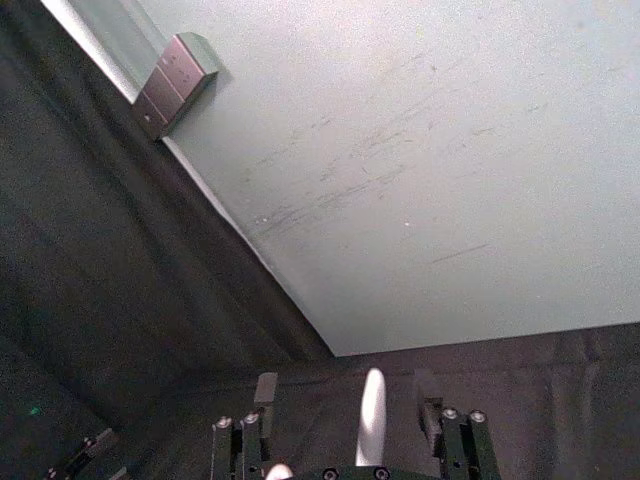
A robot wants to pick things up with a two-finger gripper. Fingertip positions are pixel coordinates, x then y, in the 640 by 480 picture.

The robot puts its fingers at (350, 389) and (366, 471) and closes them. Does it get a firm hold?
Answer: No

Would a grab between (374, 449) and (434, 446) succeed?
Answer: Yes

